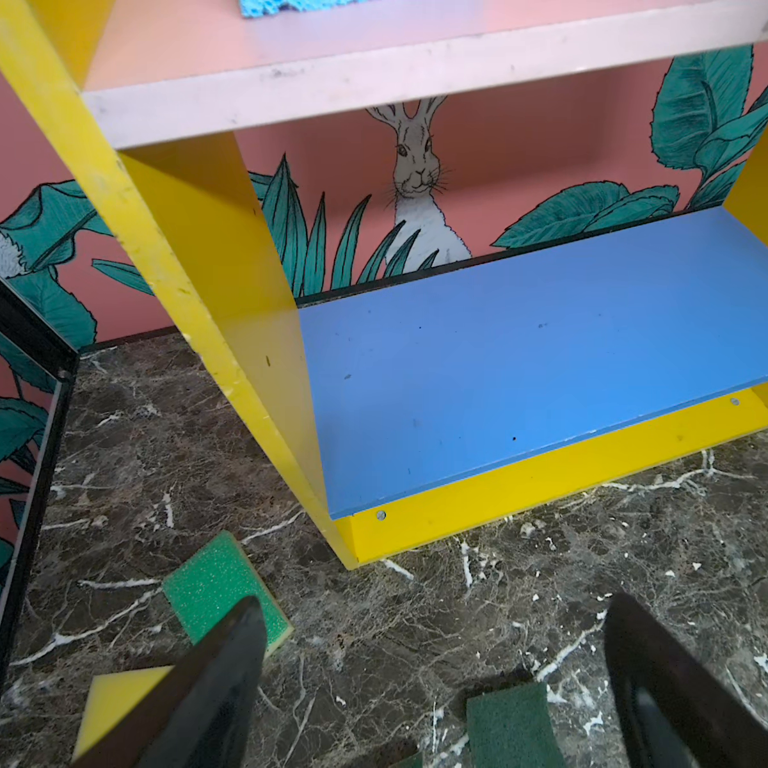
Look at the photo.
The arm's lateral step to align the jaws with the bright green sponge at (215,580) is 20.0 centimetres to the left.
Projected onto the approach axis, the distance from the fingertips to the bright green sponge at (215,580) comes to 22.2 centimetres.
